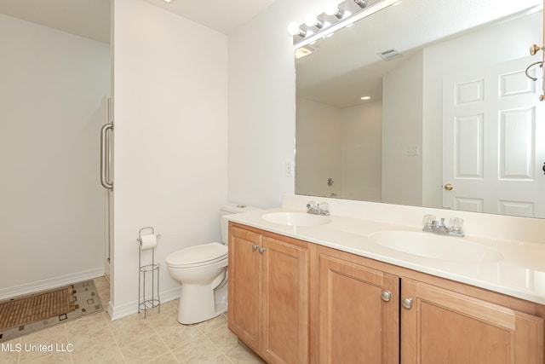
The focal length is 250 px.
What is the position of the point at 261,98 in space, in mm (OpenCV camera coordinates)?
(-94, -738, 2207)

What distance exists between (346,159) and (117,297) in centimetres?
203

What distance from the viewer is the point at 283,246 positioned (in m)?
1.24

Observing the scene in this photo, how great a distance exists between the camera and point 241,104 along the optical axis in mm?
2430

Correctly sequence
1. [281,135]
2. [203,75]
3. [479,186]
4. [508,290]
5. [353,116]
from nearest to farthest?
[508,290], [479,186], [353,116], [281,135], [203,75]

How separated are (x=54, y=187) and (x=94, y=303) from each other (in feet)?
4.12

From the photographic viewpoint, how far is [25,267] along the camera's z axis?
2.39 metres

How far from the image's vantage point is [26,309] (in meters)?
2.06

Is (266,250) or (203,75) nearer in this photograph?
(266,250)

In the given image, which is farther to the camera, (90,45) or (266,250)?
(90,45)

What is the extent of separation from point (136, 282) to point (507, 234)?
2.41m

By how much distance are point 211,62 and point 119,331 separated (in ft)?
7.92

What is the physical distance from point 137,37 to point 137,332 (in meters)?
2.24

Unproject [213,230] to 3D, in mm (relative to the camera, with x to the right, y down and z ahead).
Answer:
(-602, 494, 2537)

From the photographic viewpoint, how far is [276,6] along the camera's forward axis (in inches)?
80.7

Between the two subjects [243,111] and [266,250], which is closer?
[266,250]

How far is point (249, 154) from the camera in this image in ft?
7.72

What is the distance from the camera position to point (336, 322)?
102 centimetres

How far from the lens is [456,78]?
1.18m

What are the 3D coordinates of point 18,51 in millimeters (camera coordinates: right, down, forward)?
(-2370, -1215, 2326)

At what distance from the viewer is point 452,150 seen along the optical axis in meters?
1.20

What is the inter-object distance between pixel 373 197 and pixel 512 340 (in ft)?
3.03

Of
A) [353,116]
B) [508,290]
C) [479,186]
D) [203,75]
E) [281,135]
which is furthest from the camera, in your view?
[203,75]
